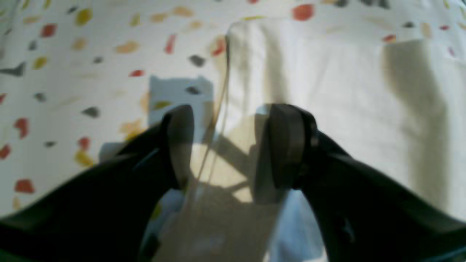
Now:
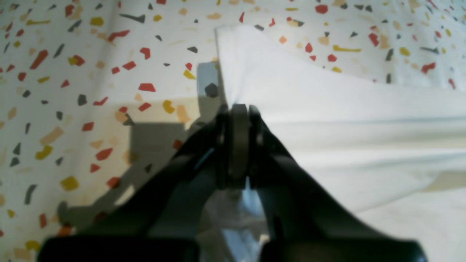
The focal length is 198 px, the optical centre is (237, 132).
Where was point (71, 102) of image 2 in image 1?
out of view
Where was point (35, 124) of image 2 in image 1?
out of view
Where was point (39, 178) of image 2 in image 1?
out of view
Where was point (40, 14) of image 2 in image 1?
out of view
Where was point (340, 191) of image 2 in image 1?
out of view
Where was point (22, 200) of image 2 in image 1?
out of view
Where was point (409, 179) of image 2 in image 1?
out of view
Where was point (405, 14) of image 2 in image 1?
out of view
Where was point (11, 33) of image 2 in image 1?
out of view
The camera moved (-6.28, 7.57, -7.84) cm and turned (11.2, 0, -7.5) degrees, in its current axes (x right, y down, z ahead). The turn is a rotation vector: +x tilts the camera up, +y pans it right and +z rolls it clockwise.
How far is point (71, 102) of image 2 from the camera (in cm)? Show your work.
In image 1: out of view, so can't triangulate
Estimated depth ≈ 16.5 cm
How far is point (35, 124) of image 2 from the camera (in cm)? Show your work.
In image 1: out of view, so can't triangulate
Estimated depth ≈ 15.8 cm
